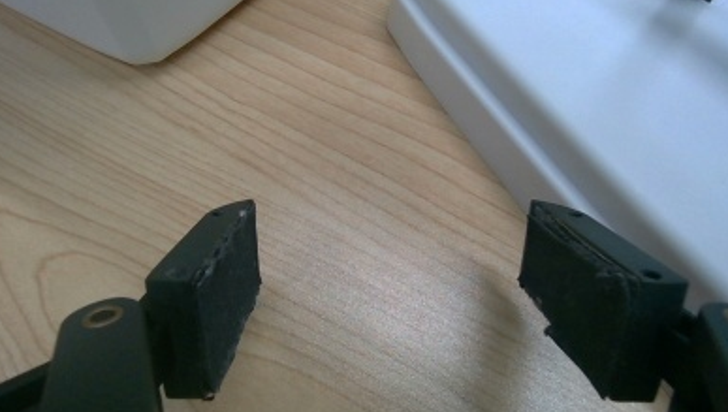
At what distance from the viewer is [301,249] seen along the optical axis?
0.118m

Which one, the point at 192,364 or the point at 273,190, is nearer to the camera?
the point at 192,364

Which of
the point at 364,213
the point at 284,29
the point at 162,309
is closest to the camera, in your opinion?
the point at 162,309

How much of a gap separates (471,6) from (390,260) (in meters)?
0.086

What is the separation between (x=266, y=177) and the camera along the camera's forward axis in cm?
13.0

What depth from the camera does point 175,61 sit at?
6.10 inches

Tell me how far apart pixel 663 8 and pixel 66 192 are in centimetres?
20.2

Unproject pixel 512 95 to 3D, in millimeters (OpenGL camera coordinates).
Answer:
(43, 33, -120)

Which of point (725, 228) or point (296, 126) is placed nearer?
point (725, 228)

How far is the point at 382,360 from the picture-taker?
104 mm

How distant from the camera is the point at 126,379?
51mm

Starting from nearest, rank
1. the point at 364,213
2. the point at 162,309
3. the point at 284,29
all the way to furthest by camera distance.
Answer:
the point at 162,309, the point at 364,213, the point at 284,29

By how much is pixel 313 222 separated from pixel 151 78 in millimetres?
88

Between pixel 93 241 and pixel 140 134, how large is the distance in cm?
4.0

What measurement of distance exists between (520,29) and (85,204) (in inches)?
5.72

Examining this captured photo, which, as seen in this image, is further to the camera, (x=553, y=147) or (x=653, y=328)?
(x=553, y=147)

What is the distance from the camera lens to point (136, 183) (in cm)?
12.7

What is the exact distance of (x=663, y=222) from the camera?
0.309ft

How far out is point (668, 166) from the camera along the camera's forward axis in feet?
0.335

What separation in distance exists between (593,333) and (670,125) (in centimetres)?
7.1

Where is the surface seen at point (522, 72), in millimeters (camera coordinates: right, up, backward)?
(46, 39, -119)

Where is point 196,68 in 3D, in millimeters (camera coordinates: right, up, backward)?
(-64, 52, -153)

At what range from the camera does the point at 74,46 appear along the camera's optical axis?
15.7cm
